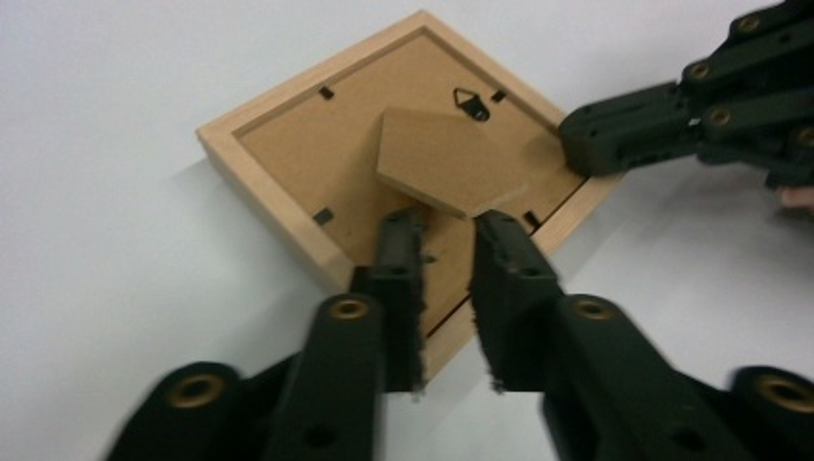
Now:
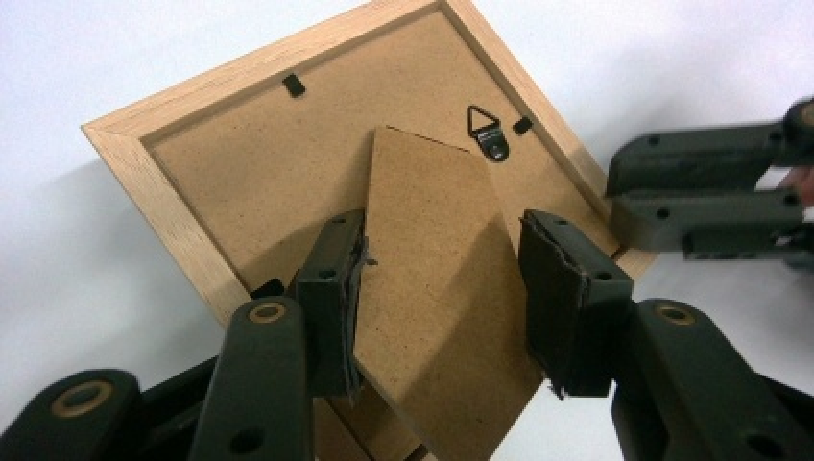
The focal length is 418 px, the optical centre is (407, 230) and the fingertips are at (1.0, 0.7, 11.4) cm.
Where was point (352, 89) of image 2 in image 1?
[366, 90]
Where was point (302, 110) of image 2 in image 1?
[333, 107]
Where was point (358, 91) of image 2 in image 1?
[370, 90]
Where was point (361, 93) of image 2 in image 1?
[373, 91]
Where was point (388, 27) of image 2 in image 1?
[388, 49]
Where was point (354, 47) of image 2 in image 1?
[365, 64]
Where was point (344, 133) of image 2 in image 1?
[364, 117]
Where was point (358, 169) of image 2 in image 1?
[375, 138]
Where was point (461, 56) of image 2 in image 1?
[444, 59]
